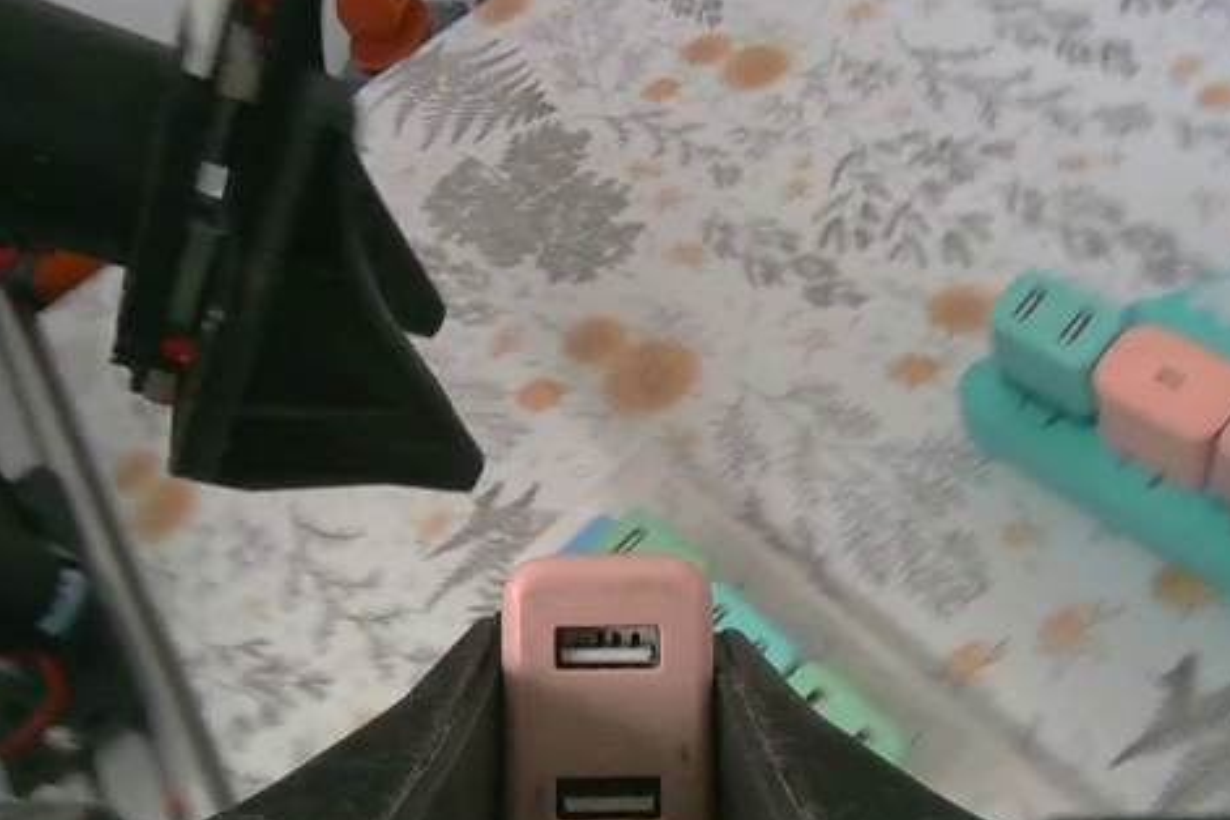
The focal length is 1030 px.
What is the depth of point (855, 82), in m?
0.550
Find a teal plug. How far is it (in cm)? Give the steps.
Position in the image: (1051, 325)
Edges: (1031, 395), (1075, 286)
Apparent span = √((1075 - 1031)² + (395 - 286)²) = 118 px
Real span ≈ 4.1 cm
Distance from the camera = focal length · real span / apparent span = 1030 · 4.1 / 118 = 35.8 cm
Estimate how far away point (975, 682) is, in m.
0.364
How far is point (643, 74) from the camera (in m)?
0.612
